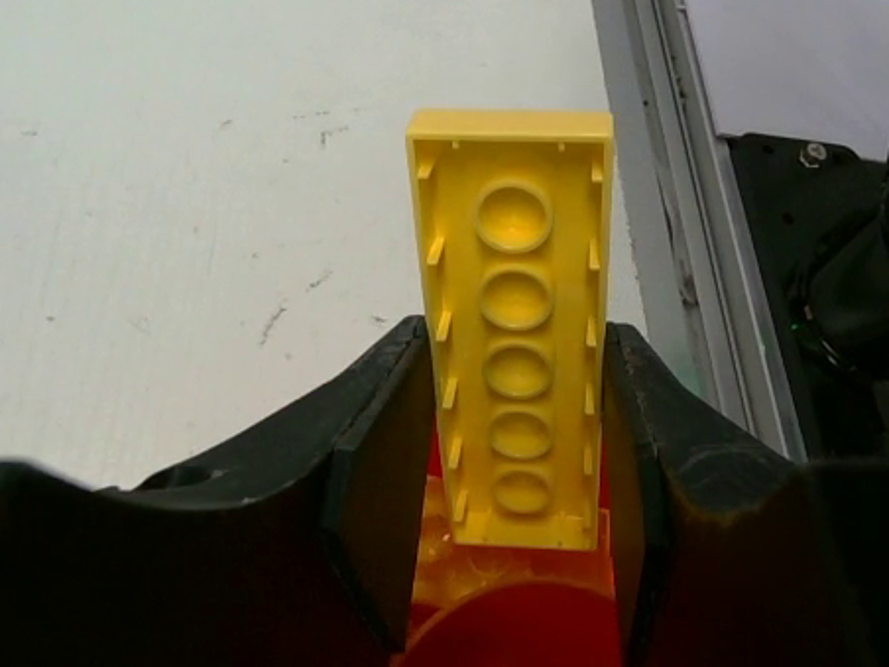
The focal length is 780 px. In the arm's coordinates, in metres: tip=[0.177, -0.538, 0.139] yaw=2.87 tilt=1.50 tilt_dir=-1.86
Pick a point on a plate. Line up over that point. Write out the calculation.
Plate: pixel (508, 341)
Going straight down, the gripper lands at: (519, 336)
Error right in the picture ≈ -0.004 m
Error up in the picture ≈ -0.005 m
Picture right, in the arm's axes = (cos(yaw), sin(yaw)) = (cos(2.87), sin(2.87)) = (-0.963, 0.268)
Picture up, in the arm's axes = (-sin(yaw), cos(yaw)) = (-0.268, -0.963)
Move = error right × picture right + error up × picture up = -0.004 × (-0.963, 0.268) + (-0.005) × (-0.268, -0.963) = (0.005, 0.004) m
New position = tip + move = (0.177, -0.538) + (0.005, 0.004) = (0.182, -0.534) m
Distance to move = √(0.005² + 0.004²) = 0.006 m
Already lined up (within 0.02 m)? 0.006 < 0.02, so yes
